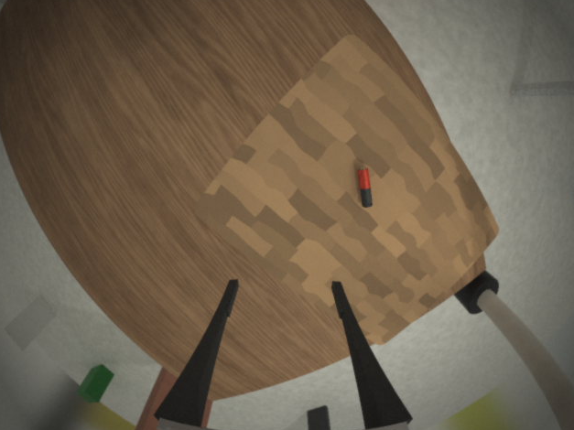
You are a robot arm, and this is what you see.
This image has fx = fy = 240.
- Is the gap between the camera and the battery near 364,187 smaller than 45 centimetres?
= Yes.
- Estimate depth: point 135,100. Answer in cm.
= 27
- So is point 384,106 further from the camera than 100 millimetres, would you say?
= Yes.
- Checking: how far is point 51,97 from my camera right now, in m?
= 0.25
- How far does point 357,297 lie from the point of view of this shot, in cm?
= 36
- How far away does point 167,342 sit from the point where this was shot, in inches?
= 16
